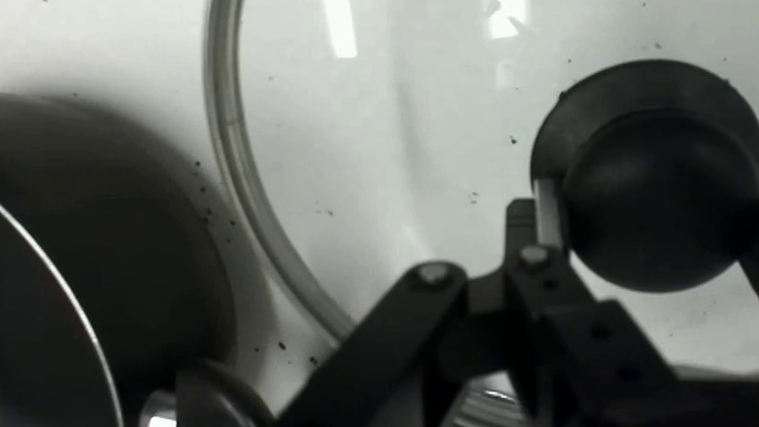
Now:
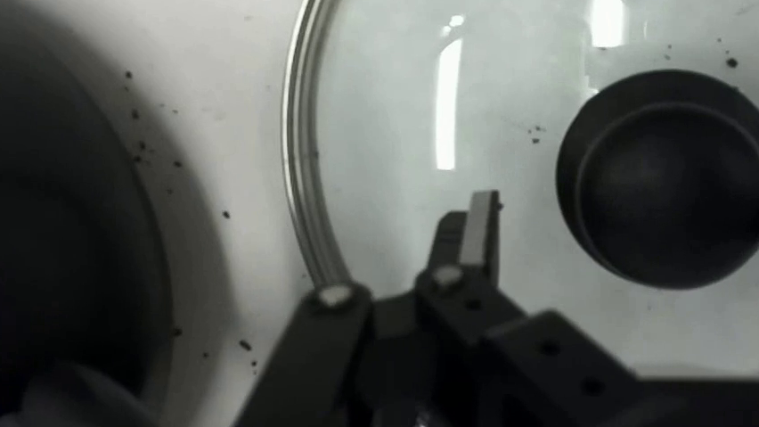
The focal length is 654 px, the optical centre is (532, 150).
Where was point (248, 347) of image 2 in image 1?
[283, 347]
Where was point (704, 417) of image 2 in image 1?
on the gripper
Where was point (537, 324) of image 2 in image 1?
on the gripper
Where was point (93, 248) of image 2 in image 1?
[191, 286]
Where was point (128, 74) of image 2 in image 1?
[197, 162]
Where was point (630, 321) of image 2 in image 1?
hidden
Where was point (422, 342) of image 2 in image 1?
on the gripper
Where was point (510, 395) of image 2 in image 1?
on the gripper
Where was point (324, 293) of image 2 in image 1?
on the gripper
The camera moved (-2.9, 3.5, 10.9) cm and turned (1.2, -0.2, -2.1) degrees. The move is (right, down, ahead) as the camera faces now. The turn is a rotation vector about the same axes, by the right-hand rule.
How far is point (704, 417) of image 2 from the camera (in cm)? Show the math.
Match in image 1: it moves with the camera, so can't triangulate
Depth ≈ 8.0 cm
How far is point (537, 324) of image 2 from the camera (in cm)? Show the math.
Match in image 1: it moves with the camera, so can't triangulate
Depth ≈ 9.8 cm
